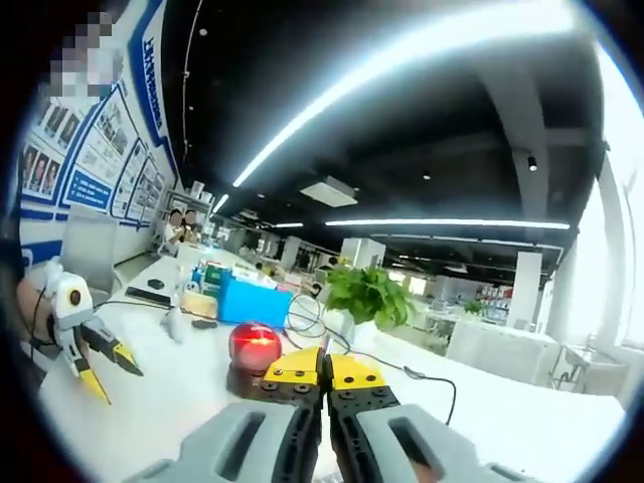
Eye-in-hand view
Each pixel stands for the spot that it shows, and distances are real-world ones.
d(the spot at pixel (x=302, y=306), the spot at pixel (x=368, y=140)):
2.32 meters
3D distance between the spot at pixel (x=271, y=318) and the spot at pixel (x=242, y=226):
6.19 meters
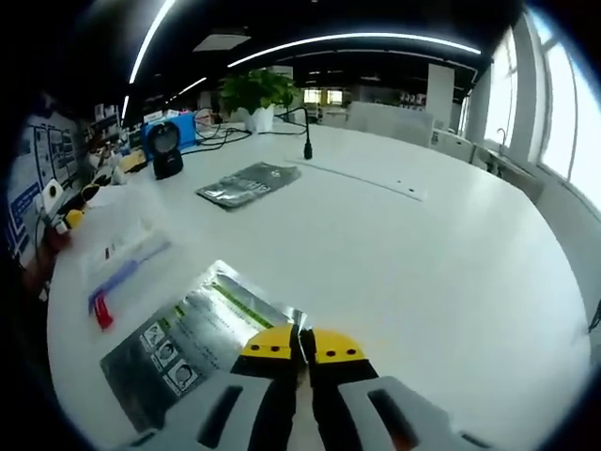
d(the spot at pixel (x=229, y=266), the spot at pixel (x=409, y=173)):
0.39 meters
3D distance between the spot at pixel (x=184, y=338) and the spot at pixel (x=203, y=122):
1.45 meters
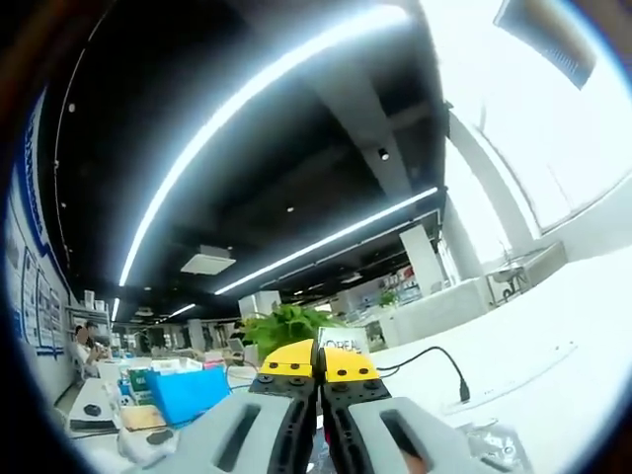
d(the spot at pixel (x=354, y=247), the spot at pixel (x=259, y=333)):
4.29 meters
3D distance between the spot at pixel (x=283, y=97) and the spot at pixel (x=191, y=151):
1.02 meters
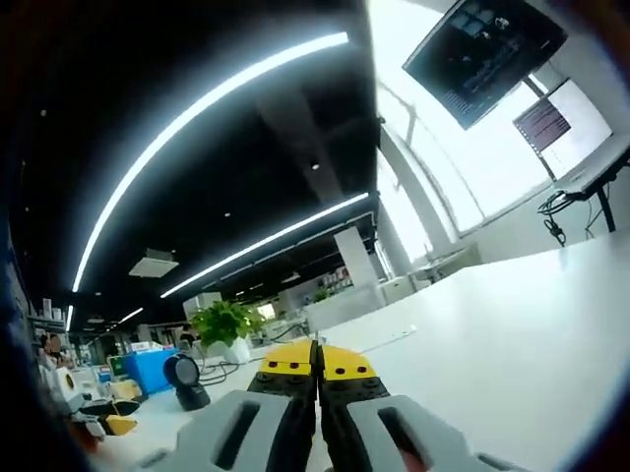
d(the spot at pixel (x=357, y=161), the spot at pixel (x=483, y=350)):
3.43 meters
3D distance between the spot at pixel (x=216, y=208) and the spot at pixel (x=242, y=339):
2.68 meters
